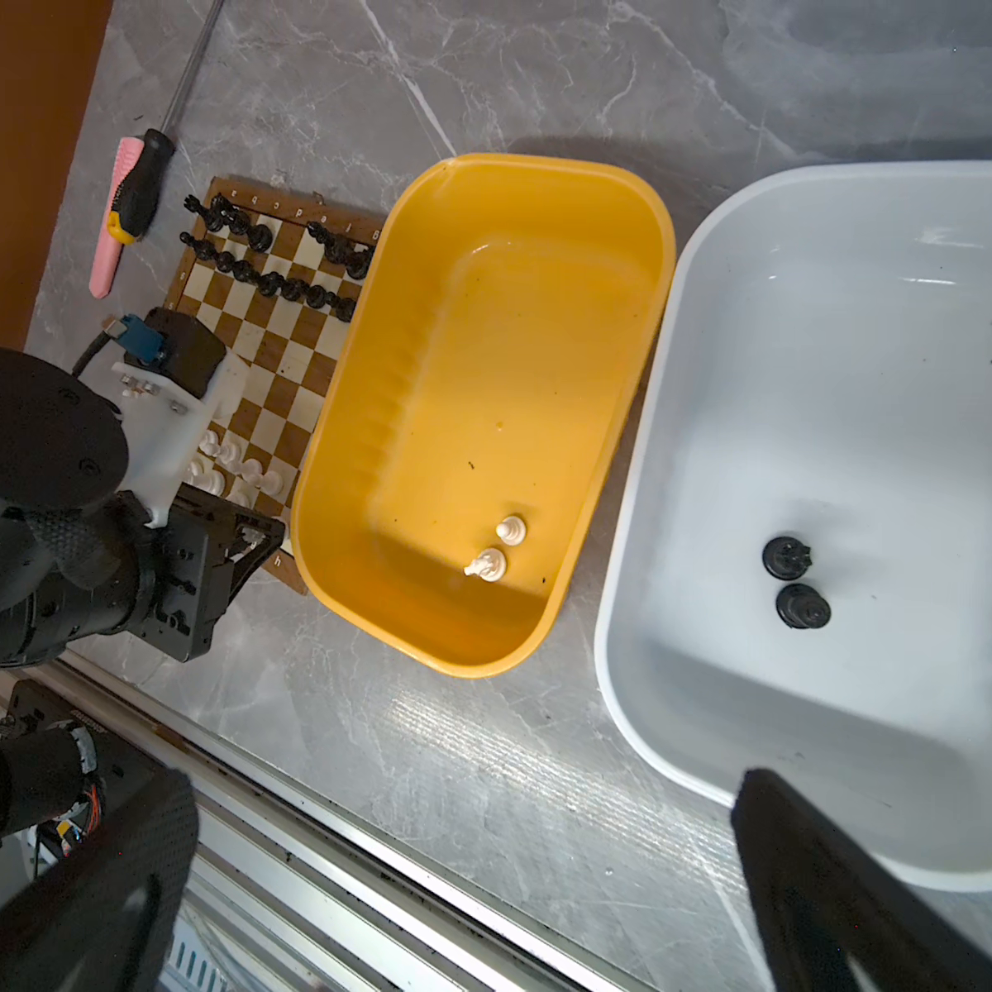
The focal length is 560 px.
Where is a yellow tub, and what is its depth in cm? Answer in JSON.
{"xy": [374, 360], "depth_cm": 33.7}
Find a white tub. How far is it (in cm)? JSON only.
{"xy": [717, 387], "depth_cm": 29.3}
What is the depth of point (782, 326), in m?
0.28
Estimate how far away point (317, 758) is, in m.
0.37
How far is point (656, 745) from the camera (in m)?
0.23
